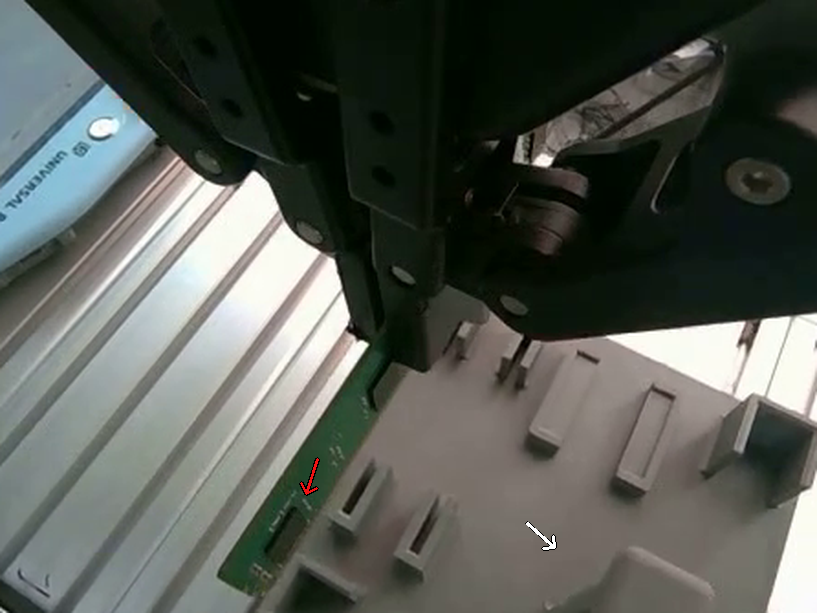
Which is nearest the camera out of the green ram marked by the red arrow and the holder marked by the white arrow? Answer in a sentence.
In the depth comparison of the green ram marked by the red arrow and the holder marked by the white arrow, the closer one is the green ram.
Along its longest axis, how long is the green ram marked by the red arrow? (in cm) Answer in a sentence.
End to end, the green ram marked by the red arrow spans about 5.7 cm.
